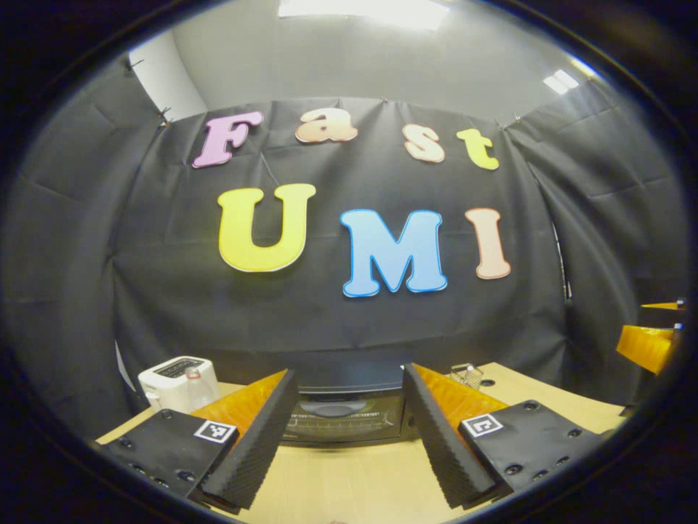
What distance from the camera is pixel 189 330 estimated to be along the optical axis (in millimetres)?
651

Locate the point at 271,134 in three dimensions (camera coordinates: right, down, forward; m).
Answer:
(-0.334, -0.641, 0.840)

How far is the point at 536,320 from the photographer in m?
0.764

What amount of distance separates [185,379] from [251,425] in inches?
20.64

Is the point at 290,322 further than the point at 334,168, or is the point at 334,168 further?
the point at 334,168

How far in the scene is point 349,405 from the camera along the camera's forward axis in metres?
0.335

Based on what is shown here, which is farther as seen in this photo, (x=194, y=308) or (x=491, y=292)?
(x=491, y=292)

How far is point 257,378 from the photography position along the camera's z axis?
67.3 cm

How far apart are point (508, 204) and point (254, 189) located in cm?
109.0

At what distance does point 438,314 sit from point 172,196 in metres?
1.145

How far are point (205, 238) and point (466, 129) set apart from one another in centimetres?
135.0

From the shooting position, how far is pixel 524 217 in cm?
86.0

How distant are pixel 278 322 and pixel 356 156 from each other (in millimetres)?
756

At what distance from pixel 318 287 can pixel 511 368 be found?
0.909m

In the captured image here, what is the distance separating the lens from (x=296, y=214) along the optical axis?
0.752m

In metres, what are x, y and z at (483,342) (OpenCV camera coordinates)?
(0.512, 0.341, 0.728)

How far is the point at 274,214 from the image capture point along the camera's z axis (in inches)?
30.05

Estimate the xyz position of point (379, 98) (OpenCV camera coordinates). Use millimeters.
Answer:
(173, -988, 942)

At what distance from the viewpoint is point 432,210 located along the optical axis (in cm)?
81.6

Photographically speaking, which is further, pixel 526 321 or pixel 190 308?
pixel 526 321

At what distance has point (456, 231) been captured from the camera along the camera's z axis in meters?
0.803
